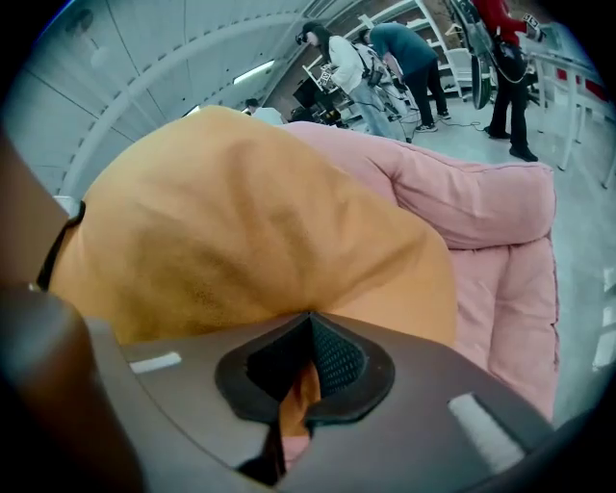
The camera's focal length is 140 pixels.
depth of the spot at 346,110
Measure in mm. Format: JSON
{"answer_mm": 3160}
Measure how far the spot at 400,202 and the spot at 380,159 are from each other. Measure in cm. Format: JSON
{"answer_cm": 10.6}
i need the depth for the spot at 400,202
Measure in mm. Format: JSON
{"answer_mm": 292}
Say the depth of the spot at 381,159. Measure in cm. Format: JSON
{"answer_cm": 26.0}
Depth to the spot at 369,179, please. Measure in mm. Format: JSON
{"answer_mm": 266}
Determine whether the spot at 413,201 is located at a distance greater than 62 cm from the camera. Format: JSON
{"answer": false}
